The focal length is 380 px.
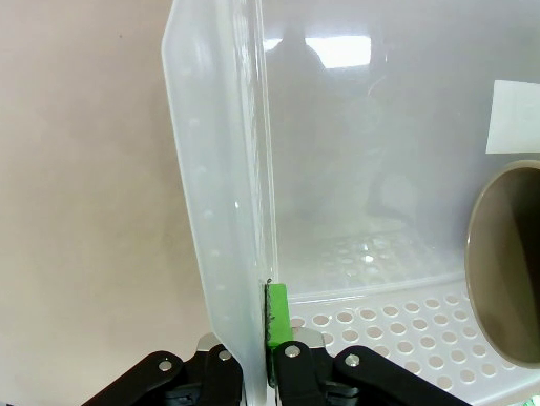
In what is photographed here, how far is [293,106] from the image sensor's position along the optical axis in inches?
6.25

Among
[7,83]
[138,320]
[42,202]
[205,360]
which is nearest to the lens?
[205,360]

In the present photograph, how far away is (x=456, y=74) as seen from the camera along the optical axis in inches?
5.90

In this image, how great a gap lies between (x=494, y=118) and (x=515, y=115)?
1.3 centimetres

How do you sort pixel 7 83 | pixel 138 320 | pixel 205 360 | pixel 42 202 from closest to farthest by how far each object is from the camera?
pixel 205 360, pixel 7 83, pixel 42 202, pixel 138 320

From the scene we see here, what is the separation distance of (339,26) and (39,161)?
15.4 centimetres

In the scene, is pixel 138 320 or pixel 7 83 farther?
pixel 138 320

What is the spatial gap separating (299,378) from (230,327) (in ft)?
0.072

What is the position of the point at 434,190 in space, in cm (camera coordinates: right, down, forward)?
(8.3, -0.6, 18.0)

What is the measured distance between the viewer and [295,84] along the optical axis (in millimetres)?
154

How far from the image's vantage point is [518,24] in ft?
0.448

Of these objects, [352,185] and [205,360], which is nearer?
[205,360]

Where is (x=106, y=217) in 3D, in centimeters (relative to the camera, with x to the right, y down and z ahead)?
(-8.2, 0.7, 17.9)

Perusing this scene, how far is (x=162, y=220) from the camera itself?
18.1 centimetres

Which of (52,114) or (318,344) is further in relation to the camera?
(52,114)

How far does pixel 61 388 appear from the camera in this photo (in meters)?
0.257

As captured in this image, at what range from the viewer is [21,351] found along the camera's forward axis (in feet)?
0.773

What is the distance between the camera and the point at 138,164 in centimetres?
16.7

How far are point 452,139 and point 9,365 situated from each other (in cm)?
35.7

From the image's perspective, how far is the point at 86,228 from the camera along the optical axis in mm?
183

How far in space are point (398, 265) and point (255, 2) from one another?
0.493 ft

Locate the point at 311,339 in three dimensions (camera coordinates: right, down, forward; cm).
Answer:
(1.3, 4.0, 10.7)

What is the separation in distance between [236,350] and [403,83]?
127 mm
